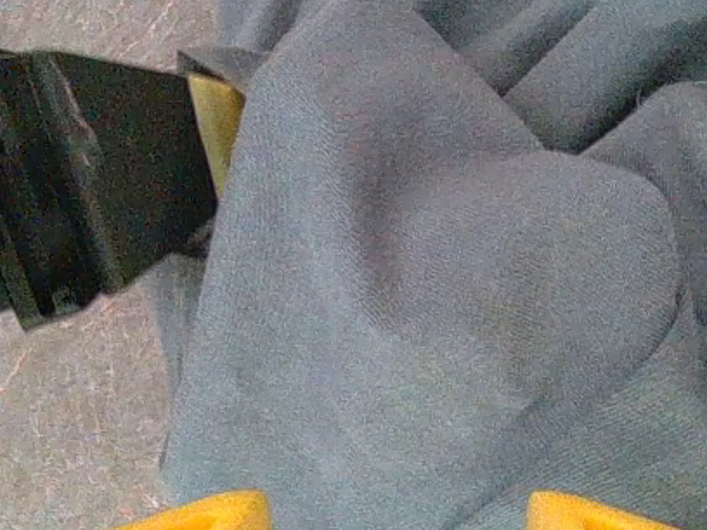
**Question:** From the camera, how far is the spot at pixel (501, 414)? A rough figure will do. Tell me briefly.
**Answer:** That's 12 centimeters.

**Question:** Which one is more distant from the lens: the spot at pixel (461, 414) or the spot at pixel (236, 310)? Tell me briefly.
**Answer:** I think the spot at pixel (236, 310).

**Question:** Next, the distance between the spot at pixel (628, 224) and the t-shirt at (425, 380). A rough figure will do. Tell me briefly.
**Answer:** They're about 4 centimeters apart.

**Question:** How far does the spot at pixel (236, 310) sit from the spot at pixel (501, 414)? A rough figure will do. Tell me briefly.
**Answer:** Around 6 centimeters, point to point.

**Question:** What is the distance between the camera and the t-shirt at (425, 380)? A rough figure will do. Tell me briefly.
**Answer:** That's 12 centimeters.

